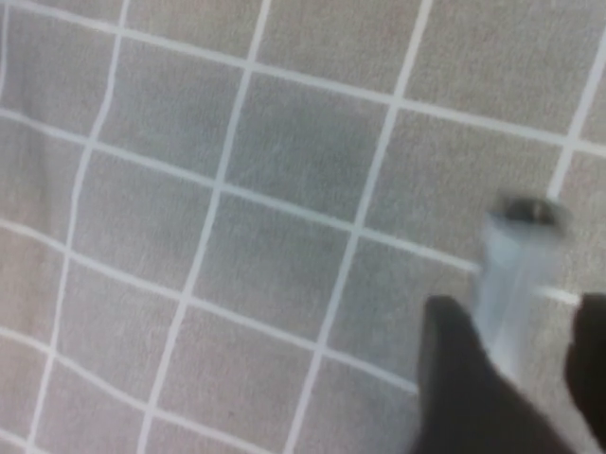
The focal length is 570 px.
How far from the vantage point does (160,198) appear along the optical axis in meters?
0.20

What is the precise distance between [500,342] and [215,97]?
0.12 meters

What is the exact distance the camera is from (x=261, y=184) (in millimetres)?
185

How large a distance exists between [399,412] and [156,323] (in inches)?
3.43

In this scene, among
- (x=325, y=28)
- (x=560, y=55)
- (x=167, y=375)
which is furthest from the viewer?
(x=167, y=375)

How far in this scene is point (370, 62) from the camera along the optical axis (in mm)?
171

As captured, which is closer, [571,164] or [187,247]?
[571,164]

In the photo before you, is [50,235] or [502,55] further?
[50,235]

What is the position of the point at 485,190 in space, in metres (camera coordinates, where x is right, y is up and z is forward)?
(0.054, 0.012, 0.162)

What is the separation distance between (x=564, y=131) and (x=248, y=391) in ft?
0.41

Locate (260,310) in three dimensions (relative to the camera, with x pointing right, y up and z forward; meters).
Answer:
(-0.011, -0.025, 0.187)

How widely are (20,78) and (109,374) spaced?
0.11m

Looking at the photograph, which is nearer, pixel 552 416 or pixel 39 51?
pixel 552 416

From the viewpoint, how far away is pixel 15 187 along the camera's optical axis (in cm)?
21.7

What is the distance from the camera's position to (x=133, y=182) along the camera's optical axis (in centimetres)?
20.0

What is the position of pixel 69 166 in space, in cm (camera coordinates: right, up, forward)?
(-8.2, 2.4, 20.8)

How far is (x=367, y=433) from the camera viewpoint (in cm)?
17.8

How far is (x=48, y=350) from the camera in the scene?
8.51 inches

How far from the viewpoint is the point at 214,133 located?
0.19 metres

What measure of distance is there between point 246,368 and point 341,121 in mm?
86

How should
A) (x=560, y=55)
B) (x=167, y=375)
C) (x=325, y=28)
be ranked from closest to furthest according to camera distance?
(x=560, y=55) → (x=325, y=28) → (x=167, y=375)

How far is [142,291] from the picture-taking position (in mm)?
201

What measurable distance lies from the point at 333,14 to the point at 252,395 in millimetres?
124
